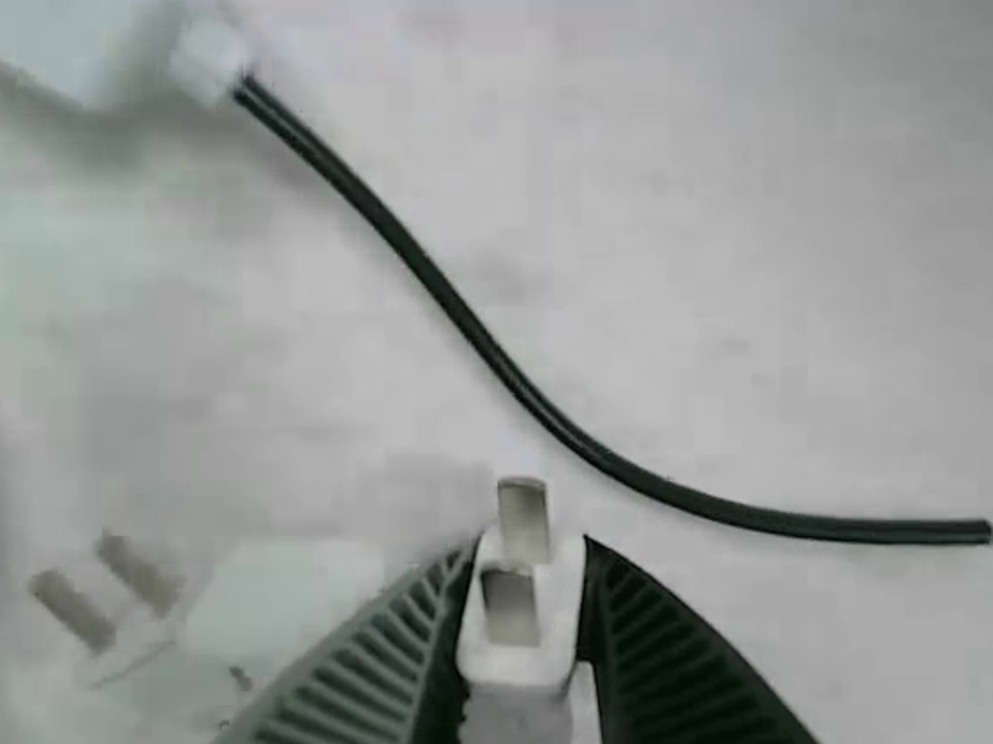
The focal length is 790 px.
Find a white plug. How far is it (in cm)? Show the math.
Position in the image: (515, 653)
Opposite edges: (464, 613), (580, 622)
Span in the image = √((580 - 464)² + (622 - 613)²) = 116 px
True span ≈ 1.6 cm
Distance = focal length · true span / span in the image = 790 · 1.6 / 116 = 10.9 cm
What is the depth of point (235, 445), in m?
0.132
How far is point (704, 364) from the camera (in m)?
0.121
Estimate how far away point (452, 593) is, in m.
0.110
